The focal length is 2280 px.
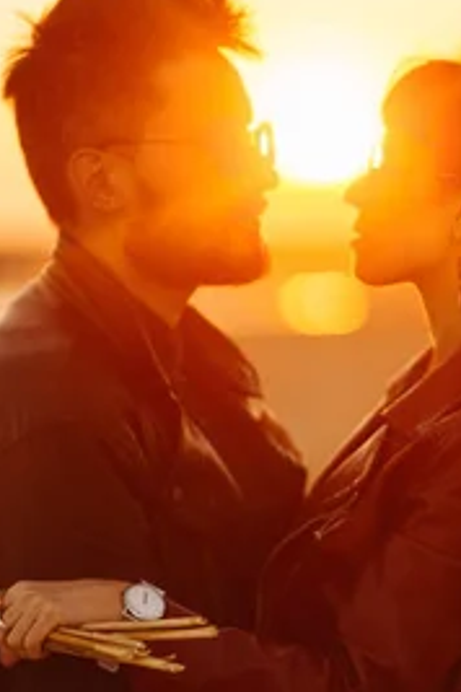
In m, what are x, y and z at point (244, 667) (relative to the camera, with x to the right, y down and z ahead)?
(0.02, 0.35, 2.50)

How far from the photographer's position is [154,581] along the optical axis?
2615 millimetres

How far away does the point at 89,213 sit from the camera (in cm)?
288

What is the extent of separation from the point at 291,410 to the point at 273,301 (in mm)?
22456

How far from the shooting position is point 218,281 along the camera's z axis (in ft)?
9.43

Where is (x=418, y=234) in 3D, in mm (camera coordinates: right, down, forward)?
(229, -135, 2805)

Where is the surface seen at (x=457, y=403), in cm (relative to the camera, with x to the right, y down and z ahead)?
(26, 7, 266)

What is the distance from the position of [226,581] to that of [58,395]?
1.17 ft

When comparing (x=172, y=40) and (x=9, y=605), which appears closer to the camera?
(x=9, y=605)

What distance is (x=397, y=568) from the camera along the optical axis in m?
2.51

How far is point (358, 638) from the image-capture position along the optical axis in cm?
251

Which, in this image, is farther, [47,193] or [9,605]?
[47,193]

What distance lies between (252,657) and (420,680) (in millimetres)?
188

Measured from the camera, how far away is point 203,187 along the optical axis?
2.90m

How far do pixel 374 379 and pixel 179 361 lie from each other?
14.3 meters

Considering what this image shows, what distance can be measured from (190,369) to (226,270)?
0.53ft

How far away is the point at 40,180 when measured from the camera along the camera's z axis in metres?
2.94

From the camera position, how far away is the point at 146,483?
8.49 feet

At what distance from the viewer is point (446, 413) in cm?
265

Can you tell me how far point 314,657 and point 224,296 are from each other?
1612 inches
